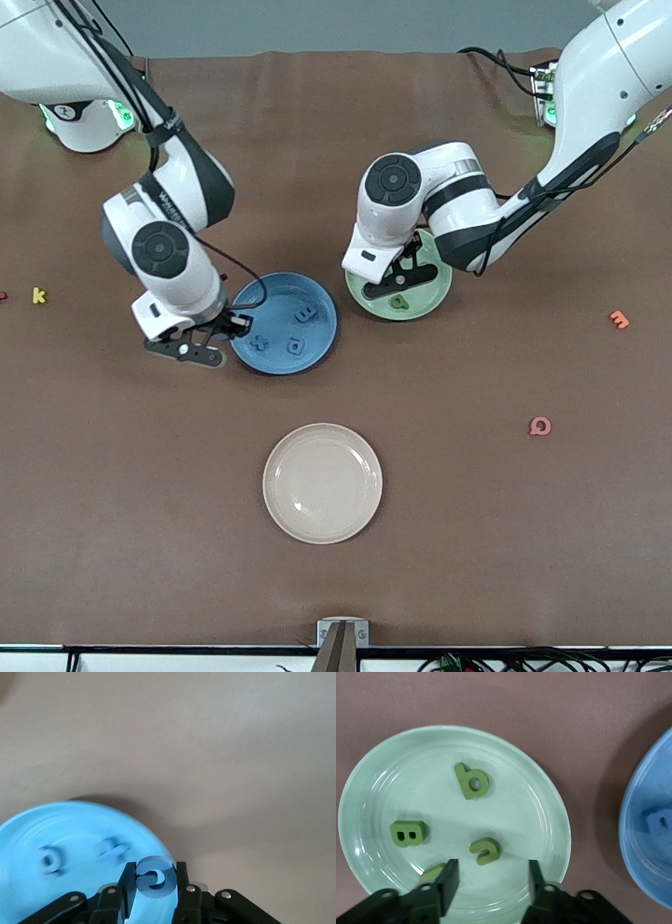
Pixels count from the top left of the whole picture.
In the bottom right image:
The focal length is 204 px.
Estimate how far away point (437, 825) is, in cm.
19.3
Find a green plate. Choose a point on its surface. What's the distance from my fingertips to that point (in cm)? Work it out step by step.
Where the fingertips would meet: pixel (493, 877), depth ~ 16.4 cm
Green plate: pixel (368, 776), depth ~ 16.4 cm
Forward = object depth - fingertip depth = 16.4 - 16.4 = 0.0 cm
Right of the fingertips ~ -10.1 cm
Down from the fingertips ~ -8.1 cm
Distance = sqrt(forward**2 + right**2 + down**2) = sqrt(0.0**2 + (-10.1)**2 + (-8.1)**2) = 12.9 cm
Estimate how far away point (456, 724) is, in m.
0.169
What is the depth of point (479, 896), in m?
0.214
